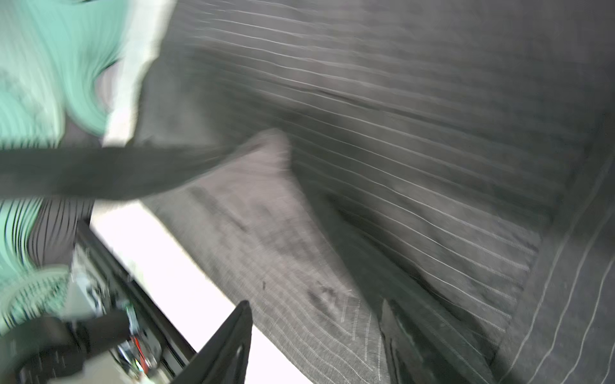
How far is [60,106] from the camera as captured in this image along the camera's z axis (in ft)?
1.46

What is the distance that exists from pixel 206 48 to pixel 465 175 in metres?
0.37

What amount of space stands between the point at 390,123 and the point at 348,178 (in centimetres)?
6.0

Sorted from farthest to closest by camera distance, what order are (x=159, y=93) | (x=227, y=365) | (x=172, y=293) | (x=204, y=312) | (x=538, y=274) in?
(x=159, y=93), (x=172, y=293), (x=204, y=312), (x=538, y=274), (x=227, y=365)

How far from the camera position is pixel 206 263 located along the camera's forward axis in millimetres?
309

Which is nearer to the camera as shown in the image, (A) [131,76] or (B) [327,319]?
(B) [327,319]

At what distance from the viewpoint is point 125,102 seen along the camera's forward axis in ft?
1.44

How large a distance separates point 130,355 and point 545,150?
1.956 ft

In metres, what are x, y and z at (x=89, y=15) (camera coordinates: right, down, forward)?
(-0.451, -0.324, 0.432)

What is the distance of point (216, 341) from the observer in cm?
7.0

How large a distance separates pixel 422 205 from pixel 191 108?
1.139 feet

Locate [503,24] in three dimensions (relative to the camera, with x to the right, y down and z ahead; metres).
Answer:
(0.142, -0.116, 0.162)

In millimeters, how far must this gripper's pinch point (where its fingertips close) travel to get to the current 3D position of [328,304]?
139

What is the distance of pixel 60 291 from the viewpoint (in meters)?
0.54

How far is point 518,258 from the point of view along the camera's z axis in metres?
0.16

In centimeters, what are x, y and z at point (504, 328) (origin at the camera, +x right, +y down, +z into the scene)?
(13.9, 9.6, 15.8)

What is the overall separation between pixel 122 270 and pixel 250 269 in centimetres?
33.5

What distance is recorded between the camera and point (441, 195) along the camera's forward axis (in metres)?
0.18

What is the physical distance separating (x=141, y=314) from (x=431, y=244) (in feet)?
1.51

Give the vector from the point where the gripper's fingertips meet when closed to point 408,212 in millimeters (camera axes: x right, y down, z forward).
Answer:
(83, -31, 94)

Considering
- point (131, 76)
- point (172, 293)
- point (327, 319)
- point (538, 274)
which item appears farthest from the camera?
point (131, 76)

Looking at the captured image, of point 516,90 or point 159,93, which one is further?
point 159,93

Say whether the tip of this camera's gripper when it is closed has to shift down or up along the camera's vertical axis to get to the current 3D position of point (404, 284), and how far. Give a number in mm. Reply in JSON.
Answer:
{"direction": "down", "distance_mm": 26}

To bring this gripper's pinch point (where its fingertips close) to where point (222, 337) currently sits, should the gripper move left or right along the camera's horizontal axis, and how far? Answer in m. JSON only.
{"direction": "left", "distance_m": 0.030}

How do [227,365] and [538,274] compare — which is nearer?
[227,365]

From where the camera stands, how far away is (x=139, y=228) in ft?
1.30

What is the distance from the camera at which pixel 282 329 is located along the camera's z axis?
0.24m
